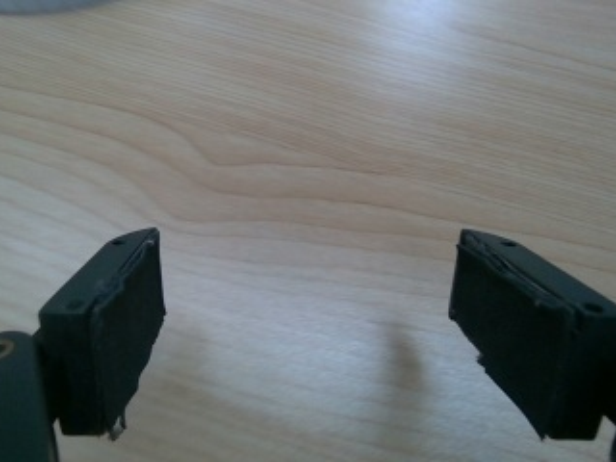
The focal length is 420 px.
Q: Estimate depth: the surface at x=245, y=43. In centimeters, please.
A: 17.9 centimeters.
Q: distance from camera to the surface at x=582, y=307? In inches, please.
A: 2.7 inches.
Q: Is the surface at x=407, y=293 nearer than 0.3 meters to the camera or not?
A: Yes.
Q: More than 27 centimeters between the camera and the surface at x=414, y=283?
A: No.
